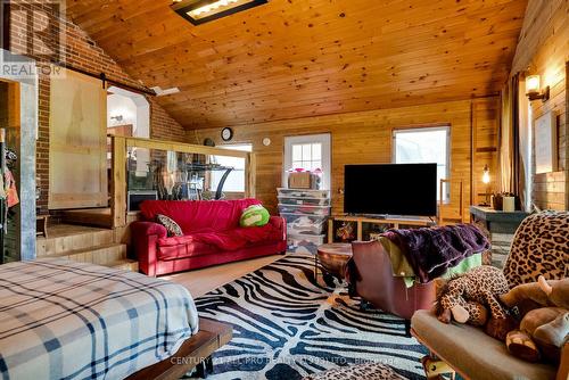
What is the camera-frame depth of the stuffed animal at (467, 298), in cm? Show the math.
Edge pixels: (436, 292), (506, 292)
True size across the view ~ 34.9 cm
Size in pixels = 506 - 436 = 70 px
Focal length ~ 300 px
Depth = focal length * true size / size in pixels = 300 * 34.9 / 70 = 149.6 cm
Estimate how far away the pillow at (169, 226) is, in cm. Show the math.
Edge pixels: (159, 213), (178, 236)
True size across the view ~ 38.0 cm
Size in pixels = sqrt((178 - 159)**2 + (236 - 213)**2) = 30 px
Depth = focal length * true size / size in pixels = 300 * 38.0 / 30 = 380.0 cm
